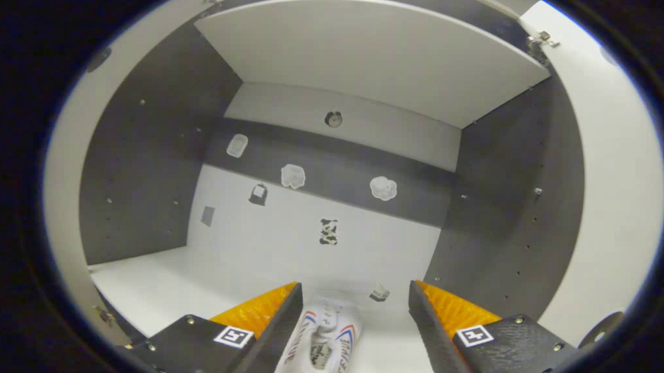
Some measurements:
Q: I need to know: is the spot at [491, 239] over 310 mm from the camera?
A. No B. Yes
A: A.
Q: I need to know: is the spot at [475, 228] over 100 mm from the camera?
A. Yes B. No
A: A.
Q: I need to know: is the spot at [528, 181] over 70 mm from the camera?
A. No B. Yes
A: B.
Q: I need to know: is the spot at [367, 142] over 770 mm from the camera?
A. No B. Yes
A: A.
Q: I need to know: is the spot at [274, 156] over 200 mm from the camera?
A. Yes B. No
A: A.
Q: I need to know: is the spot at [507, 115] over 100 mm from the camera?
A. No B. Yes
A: B.
